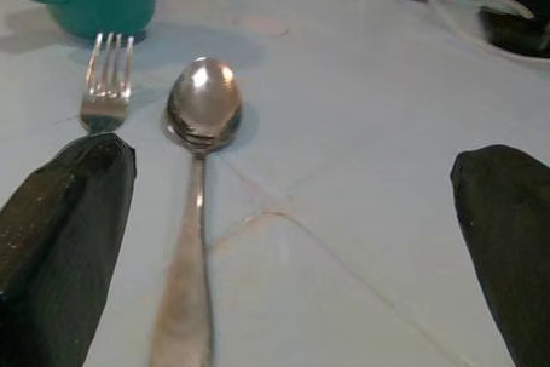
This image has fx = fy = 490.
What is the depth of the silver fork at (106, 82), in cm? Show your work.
True size ≈ 2.5 cm
Edges: (86, 79), (129, 87)
Size in pixels = √((129 - 86)² + (87 - 79)²) = 44 px
Distance from the camera = focal length × true size / size in pixels = 490 × 2.5 / 44 = 27.8 cm
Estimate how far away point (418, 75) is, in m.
0.40
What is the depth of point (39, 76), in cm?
28.6
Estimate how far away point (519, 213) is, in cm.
7.8
